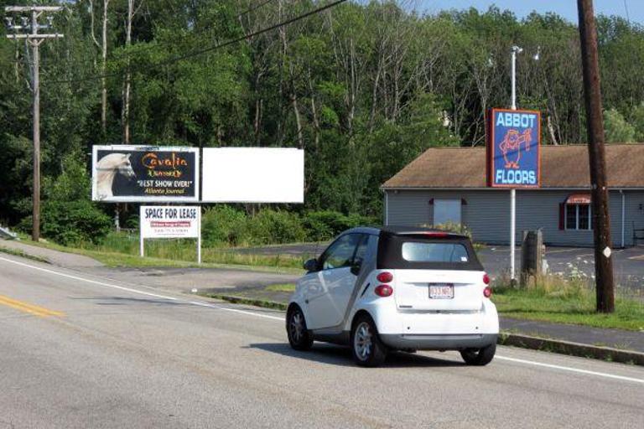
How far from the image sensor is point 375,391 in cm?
1023

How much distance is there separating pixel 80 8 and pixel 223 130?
16.4 meters

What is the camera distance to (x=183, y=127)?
7238 centimetres

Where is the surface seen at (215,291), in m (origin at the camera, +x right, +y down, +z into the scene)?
(-2.76, 1.98, 25.08)

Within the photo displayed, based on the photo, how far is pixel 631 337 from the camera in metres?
15.0

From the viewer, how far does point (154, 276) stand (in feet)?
98.7

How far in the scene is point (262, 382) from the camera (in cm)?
1069

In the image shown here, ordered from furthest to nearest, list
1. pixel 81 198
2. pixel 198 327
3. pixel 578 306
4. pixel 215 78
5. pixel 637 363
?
pixel 215 78, pixel 81 198, pixel 578 306, pixel 198 327, pixel 637 363

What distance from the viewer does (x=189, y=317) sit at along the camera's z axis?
18.4 m

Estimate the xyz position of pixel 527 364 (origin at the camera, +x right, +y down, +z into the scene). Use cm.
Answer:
(272, 199, 1285)

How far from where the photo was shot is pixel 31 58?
226 feet

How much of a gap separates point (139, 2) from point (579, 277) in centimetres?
6190

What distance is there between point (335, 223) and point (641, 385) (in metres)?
51.4

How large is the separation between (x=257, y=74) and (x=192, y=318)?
57597 mm

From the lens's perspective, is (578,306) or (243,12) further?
(243,12)

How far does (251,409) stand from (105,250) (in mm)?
38543

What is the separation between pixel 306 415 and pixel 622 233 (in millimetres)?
43428

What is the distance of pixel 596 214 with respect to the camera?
17.8 meters

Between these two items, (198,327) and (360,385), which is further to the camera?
(198,327)

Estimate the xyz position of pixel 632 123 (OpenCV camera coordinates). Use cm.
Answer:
(2541, -744, 7931)

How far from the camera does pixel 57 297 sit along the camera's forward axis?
858 inches

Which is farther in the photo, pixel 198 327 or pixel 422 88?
pixel 422 88

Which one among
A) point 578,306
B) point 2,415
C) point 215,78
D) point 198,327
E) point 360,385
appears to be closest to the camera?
point 2,415
